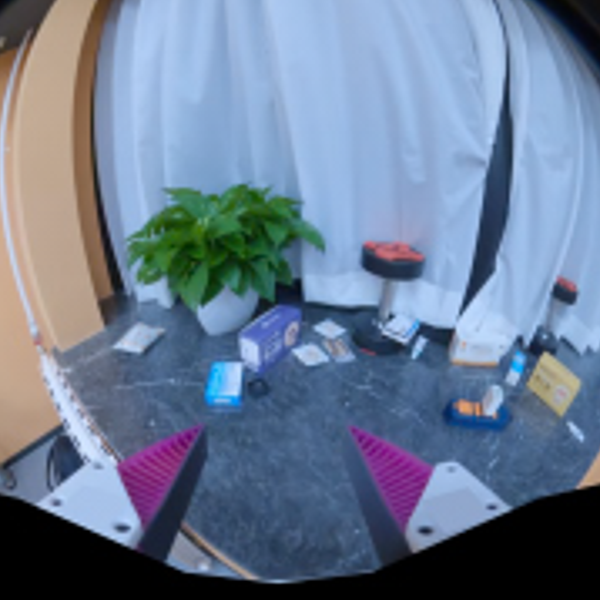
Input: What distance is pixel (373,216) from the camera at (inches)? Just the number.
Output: 28.5
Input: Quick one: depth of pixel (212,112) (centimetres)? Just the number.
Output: 68.2
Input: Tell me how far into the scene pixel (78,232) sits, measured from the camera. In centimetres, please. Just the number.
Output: 64.2
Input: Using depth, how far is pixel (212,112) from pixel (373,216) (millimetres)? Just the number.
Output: 536
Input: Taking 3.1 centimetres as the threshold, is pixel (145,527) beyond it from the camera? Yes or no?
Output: yes
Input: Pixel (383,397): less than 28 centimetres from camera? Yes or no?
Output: no
